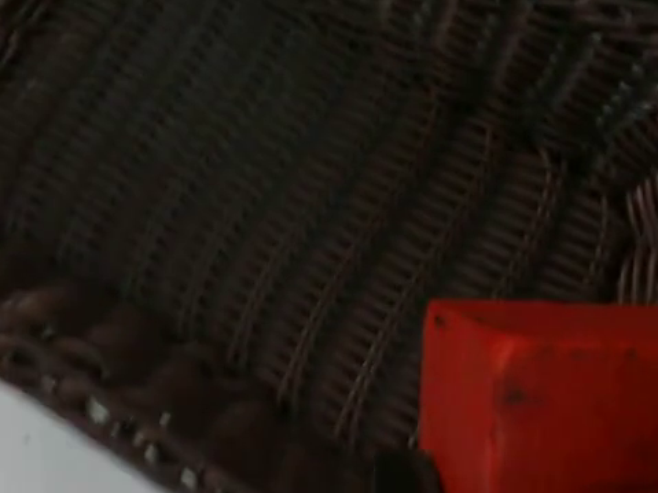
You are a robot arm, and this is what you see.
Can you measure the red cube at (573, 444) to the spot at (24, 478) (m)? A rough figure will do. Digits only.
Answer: 0.24
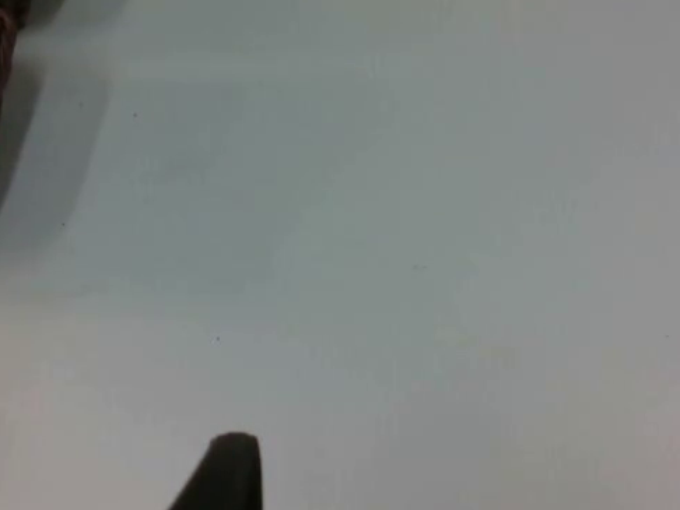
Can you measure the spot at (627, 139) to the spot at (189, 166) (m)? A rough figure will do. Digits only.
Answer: 0.28
